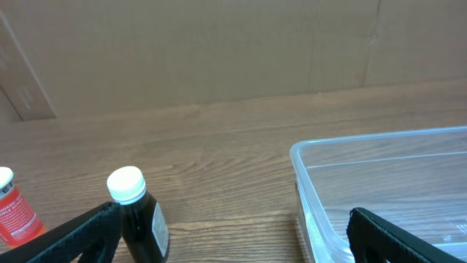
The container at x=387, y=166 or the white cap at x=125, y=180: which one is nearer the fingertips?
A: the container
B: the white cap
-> B: the white cap
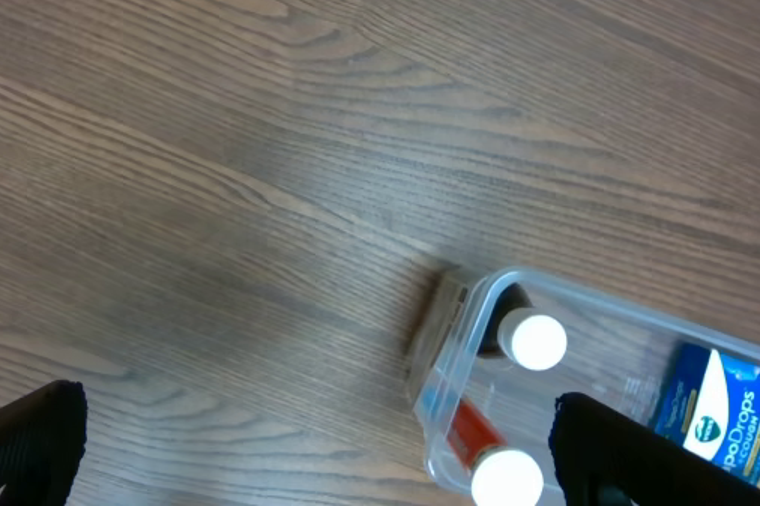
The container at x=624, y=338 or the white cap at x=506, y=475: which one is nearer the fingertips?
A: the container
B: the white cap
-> B: the white cap
